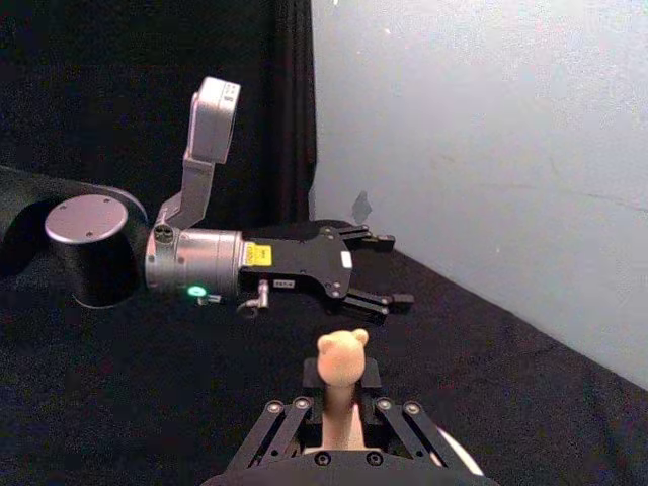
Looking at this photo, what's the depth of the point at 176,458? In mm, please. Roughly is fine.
309 mm.
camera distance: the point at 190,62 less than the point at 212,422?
No.
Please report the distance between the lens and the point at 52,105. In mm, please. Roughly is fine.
739 mm.
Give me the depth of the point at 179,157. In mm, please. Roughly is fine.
868 mm.
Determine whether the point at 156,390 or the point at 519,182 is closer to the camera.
The point at 156,390.
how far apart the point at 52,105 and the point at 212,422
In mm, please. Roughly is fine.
703 mm.
